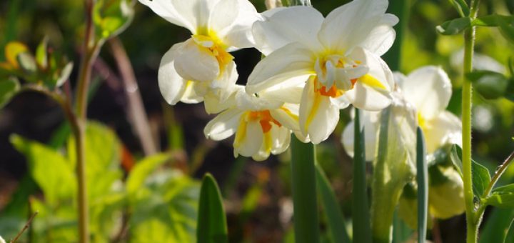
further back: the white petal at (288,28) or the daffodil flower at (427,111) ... The daffodil flower.
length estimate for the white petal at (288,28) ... 2 centimetres.
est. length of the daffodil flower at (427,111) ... 4 centimetres.
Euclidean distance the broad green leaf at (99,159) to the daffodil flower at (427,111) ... 18 centimetres.
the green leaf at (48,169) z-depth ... 48 centimetres.
